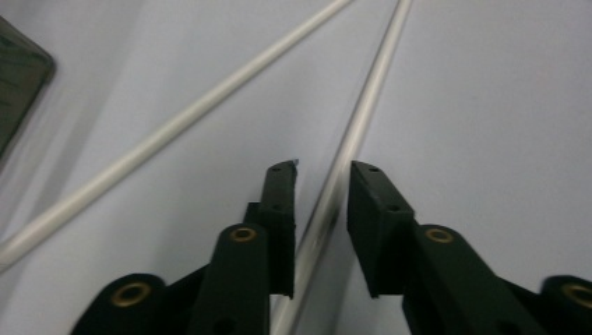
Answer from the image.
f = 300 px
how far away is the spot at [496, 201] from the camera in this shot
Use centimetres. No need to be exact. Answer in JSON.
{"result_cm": 11}
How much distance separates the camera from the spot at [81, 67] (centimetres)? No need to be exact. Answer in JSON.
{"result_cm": 14}
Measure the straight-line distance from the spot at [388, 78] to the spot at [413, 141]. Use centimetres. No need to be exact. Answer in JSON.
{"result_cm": 3}
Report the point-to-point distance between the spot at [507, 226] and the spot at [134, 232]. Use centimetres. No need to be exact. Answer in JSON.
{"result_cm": 14}
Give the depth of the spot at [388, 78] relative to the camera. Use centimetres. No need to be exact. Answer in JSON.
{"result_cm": 13}
